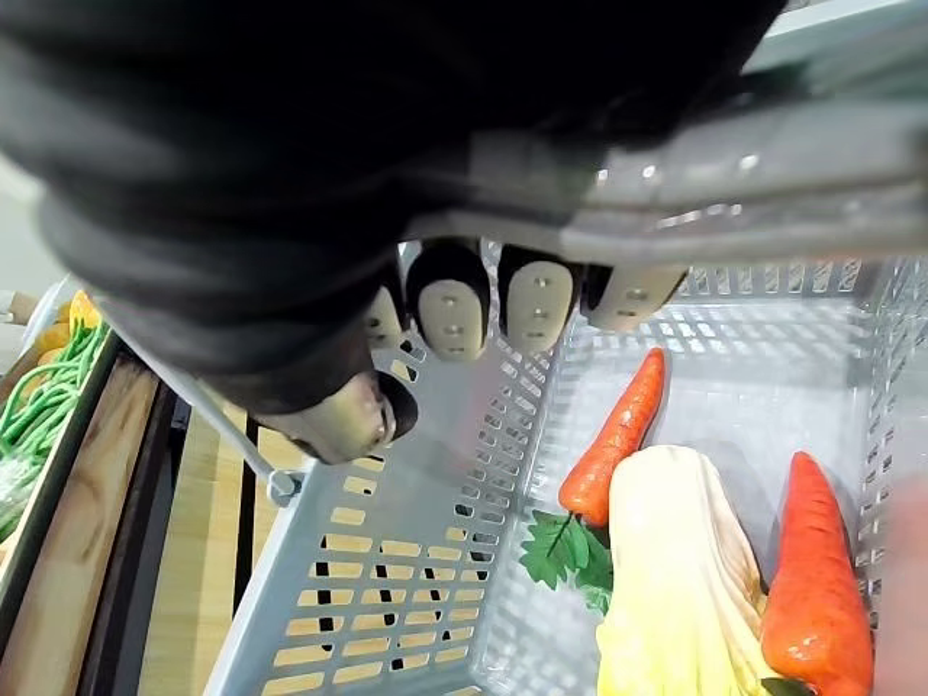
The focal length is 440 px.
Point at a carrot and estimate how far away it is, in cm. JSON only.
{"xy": [585, 489], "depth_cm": 27.4}
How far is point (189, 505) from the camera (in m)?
0.434
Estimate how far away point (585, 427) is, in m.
0.313
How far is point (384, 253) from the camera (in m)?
0.067
